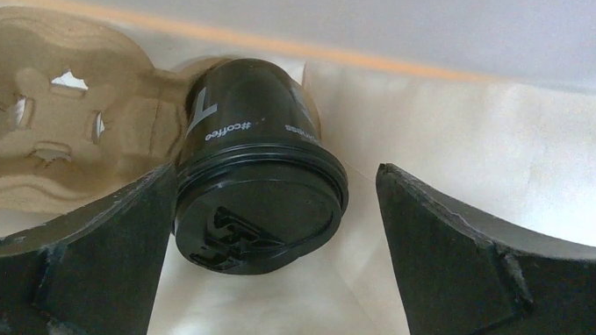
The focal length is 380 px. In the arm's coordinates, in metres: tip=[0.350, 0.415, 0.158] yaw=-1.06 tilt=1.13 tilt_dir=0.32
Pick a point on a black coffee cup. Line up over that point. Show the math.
Black coffee cup: pixel (262, 181)
Where the gripper would land: (275, 168)
Offset right in the image ≈ -0.007 m
Offset up in the image ≈ -0.006 m
Image right, in the arm's axes = (cos(yaw), sin(yaw)) = (cos(-1.06), sin(-1.06)) = (0.489, -0.872)
Image up, in the arm's axes = (-sin(yaw), cos(yaw)) = (0.872, 0.489)
Move = offset right × image right + offset up × image up = -0.007 × (0.489, -0.872) + (-0.006) × (0.872, 0.489) = (-0.009, 0.003) m
Goal = tip + move = (0.350, 0.415) + (-0.009, 0.003) = (0.341, 0.418) m
Distance to move = √((-0.009)² + 0.003²) = 0.009 m
Lined up before moving (within 0.02 m)? 0.009 < 0.02, so yes
